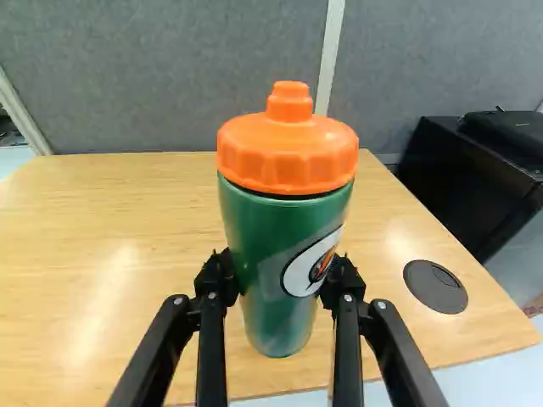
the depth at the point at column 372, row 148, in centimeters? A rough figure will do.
74
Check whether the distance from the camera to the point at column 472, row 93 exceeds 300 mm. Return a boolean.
true
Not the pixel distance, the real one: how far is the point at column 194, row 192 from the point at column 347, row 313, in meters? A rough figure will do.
0.45
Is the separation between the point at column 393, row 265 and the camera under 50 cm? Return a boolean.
true
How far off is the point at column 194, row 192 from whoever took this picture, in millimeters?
485
